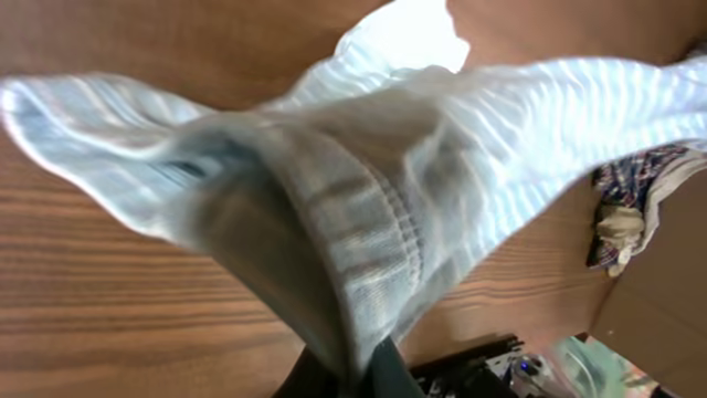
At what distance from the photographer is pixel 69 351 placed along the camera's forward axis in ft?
0.755

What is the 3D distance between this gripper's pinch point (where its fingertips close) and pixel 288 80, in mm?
188

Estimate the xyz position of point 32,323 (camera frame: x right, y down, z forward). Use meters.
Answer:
(-0.193, 0.074, 0.213)

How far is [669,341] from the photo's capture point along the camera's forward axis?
745 millimetres

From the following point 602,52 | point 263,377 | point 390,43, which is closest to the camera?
point 390,43

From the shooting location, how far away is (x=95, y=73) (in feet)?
0.603

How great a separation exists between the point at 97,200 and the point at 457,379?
1.571ft

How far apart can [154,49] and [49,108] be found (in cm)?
5.9

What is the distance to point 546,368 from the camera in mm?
2251

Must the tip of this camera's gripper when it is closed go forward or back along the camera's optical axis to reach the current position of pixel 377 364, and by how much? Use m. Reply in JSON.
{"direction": "back", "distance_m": 0.030}

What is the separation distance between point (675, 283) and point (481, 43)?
0.764 metres

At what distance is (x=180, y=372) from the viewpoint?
0.282 meters

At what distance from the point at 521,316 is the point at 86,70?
64.9 cm

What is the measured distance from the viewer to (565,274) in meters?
0.632

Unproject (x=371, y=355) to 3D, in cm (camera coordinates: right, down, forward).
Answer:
(0.3, 3.0, 6.8)

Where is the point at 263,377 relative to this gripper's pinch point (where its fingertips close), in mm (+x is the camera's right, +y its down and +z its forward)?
(-84, 132, 237)

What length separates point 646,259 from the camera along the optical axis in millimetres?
778

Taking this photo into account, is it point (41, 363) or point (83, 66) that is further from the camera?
point (41, 363)

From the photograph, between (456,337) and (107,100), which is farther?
(456,337)

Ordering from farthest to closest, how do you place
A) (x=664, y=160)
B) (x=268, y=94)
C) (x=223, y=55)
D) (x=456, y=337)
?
1. (x=664, y=160)
2. (x=456, y=337)
3. (x=268, y=94)
4. (x=223, y=55)

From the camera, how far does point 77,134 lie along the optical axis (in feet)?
0.600

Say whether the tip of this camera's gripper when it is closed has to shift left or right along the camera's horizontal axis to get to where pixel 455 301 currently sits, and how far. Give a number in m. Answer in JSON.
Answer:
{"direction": "right", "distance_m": 0.133}

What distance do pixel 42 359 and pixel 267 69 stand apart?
9.14 inches

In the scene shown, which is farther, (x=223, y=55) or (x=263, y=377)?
(x=263, y=377)

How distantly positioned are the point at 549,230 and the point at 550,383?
222.9 centimetres

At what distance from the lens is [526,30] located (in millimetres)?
342

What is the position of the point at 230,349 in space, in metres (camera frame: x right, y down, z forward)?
(-0.104, 0.126, 0.299)
